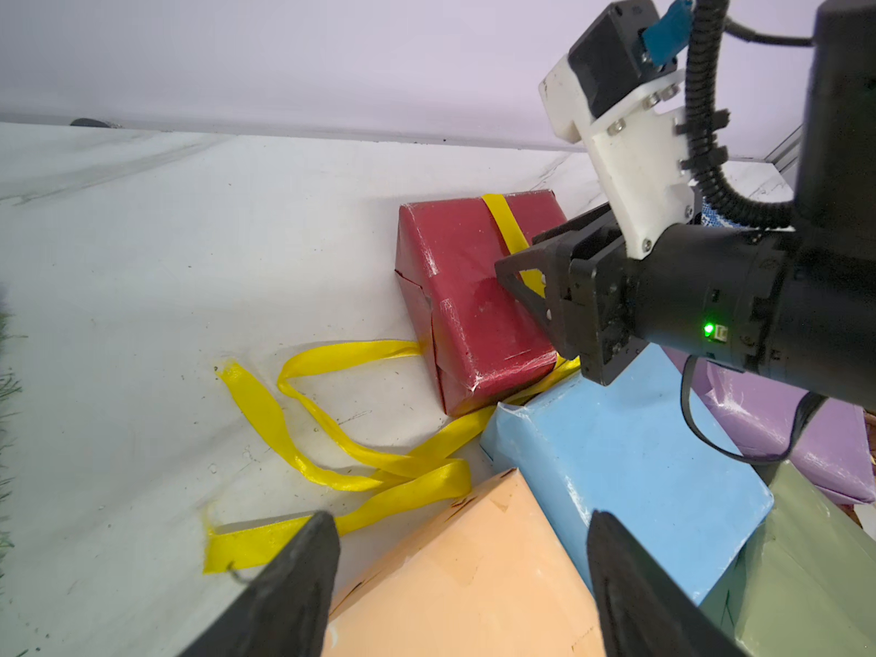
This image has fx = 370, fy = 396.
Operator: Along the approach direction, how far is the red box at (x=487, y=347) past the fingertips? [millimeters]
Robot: approx. 138 mm
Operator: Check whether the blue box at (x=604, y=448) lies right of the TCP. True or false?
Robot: true
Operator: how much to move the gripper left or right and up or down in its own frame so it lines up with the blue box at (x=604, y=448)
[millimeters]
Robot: right by 80 mm, then down by 72 mm
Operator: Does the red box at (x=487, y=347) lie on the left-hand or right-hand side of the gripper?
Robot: right
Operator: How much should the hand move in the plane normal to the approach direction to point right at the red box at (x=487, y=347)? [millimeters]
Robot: right by 11 mm, then down by 29 mm
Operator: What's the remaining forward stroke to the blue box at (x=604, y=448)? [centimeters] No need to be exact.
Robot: approx. 10 cm
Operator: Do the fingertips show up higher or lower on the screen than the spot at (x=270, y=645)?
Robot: higher
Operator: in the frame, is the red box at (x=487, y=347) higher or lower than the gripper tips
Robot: higher
